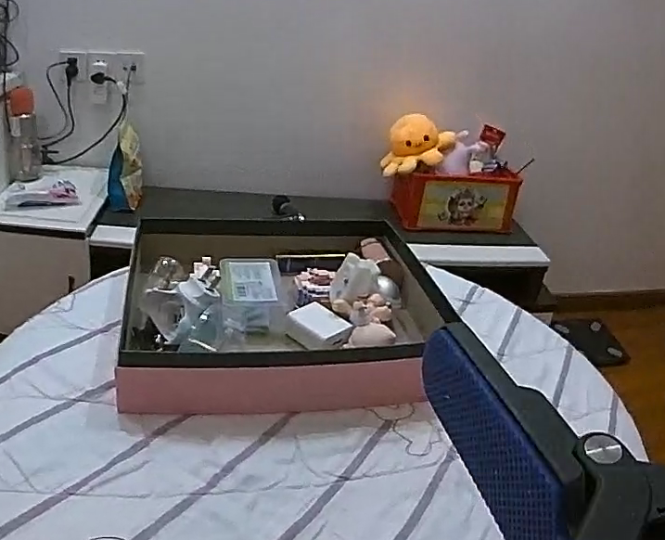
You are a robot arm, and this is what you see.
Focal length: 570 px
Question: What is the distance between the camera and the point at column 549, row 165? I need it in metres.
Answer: 1.744 m.

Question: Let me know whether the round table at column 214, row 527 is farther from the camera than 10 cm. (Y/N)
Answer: Y.

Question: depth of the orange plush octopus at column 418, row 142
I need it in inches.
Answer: 57.9 in.

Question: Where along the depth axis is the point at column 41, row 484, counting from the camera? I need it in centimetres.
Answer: 32.6 cm.

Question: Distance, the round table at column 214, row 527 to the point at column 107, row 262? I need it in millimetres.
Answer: 1100 mm.

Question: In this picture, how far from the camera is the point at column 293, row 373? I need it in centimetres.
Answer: 42.5 cm.

